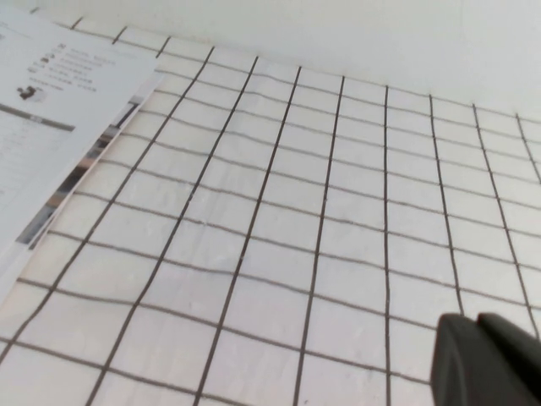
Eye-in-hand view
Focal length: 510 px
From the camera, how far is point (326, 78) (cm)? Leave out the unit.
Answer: 55.3
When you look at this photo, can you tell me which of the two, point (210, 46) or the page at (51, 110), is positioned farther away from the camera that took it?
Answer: point (210, 46)
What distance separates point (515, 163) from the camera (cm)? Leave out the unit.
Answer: 49.2
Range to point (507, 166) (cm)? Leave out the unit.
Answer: 48.6
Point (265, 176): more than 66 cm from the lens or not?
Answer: No.
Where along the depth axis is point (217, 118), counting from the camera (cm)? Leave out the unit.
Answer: 45.6
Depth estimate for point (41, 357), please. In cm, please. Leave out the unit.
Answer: 25.7
